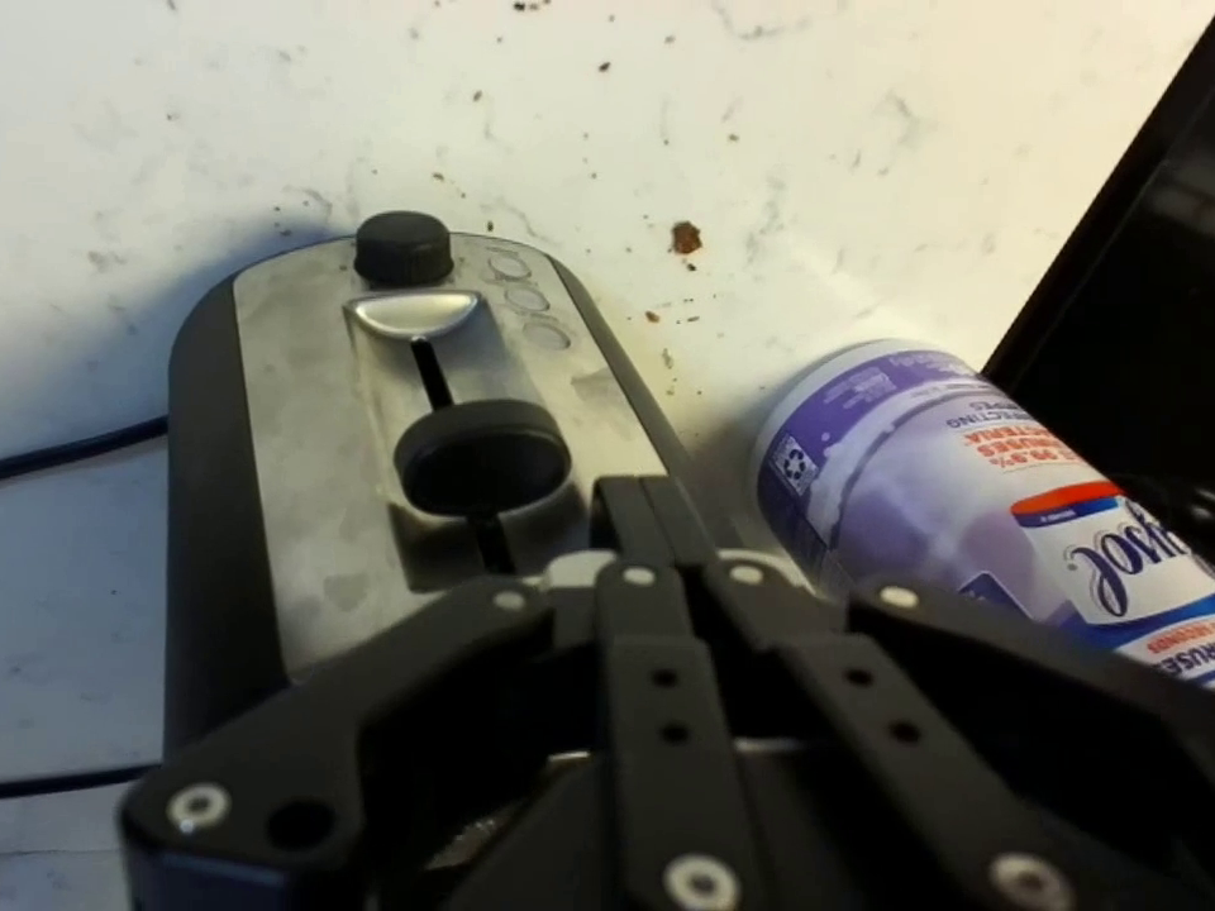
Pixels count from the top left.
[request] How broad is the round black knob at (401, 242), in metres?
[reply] About 0.027 m across.
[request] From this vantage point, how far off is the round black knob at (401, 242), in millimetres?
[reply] Roughly 260 mm.
